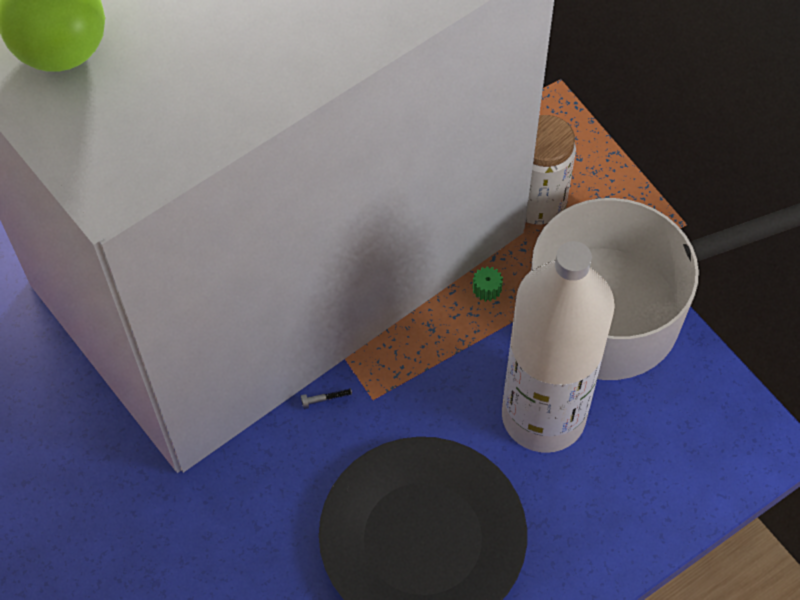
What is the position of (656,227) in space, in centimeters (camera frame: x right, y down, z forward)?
(27.3, -7.7, 148.6)

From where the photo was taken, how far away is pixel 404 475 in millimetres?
1416

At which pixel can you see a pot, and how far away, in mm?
(645, 270), 1539 mm

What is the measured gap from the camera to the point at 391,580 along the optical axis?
4.478ft

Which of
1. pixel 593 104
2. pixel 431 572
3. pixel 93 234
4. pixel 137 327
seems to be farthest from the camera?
pixel 593 104

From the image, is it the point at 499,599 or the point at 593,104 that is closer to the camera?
the point at 499,599

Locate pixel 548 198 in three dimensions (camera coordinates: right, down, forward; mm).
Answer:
(162, -111, 1525)

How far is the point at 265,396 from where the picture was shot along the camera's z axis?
142.8 centimetres

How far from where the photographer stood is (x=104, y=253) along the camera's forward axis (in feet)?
3.491

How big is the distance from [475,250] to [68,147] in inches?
21.47

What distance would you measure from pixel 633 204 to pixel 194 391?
0.503 m

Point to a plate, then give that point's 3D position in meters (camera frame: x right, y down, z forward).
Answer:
(423, 525), at (0.023, 0.225, 1.393)

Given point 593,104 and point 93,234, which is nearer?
point 93,234

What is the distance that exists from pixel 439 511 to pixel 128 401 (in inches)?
13.13

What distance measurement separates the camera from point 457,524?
4.572 feet

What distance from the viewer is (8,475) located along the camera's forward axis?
1428mm

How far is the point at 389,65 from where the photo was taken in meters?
1.139

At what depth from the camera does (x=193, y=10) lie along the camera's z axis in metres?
1.167

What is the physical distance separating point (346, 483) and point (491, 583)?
0.175 meters
